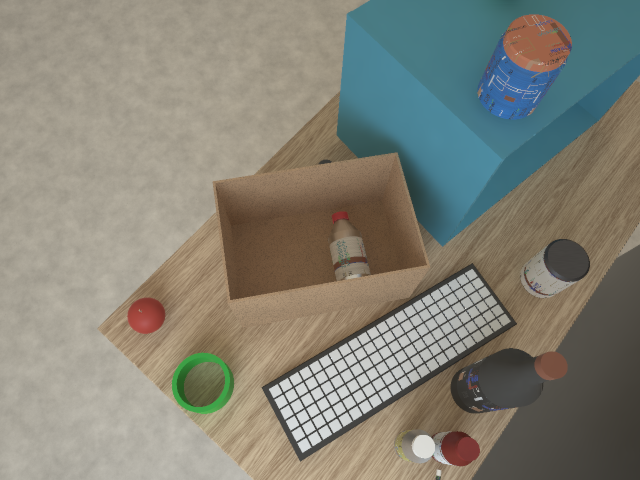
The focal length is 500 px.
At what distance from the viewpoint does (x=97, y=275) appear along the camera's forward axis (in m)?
1.698

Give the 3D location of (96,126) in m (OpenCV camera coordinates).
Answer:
(-0.857, -0.435, 1.918)

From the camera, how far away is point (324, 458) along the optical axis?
0.797m

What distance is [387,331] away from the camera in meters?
0.860

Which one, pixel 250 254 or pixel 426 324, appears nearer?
pixel 426 324

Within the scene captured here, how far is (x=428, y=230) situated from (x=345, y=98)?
287 mm

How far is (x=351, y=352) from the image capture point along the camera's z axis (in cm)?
84.5

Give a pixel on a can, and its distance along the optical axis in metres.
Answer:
(555, 268), 0.806 metres

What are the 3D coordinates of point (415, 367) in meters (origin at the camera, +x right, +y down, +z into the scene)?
(0.160, 0.214, 0.838)

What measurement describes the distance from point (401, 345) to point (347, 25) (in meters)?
0.519

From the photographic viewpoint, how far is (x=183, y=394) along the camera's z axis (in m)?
0.818

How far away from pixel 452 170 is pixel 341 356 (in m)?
0.354

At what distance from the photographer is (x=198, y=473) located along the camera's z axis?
4.849 ft

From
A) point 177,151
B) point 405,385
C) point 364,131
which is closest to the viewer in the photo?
point 405,385

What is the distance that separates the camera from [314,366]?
83.3 centimetres

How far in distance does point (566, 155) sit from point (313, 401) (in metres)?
0.699

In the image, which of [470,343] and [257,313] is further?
[470,343]

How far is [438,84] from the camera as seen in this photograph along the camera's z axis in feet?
2.252
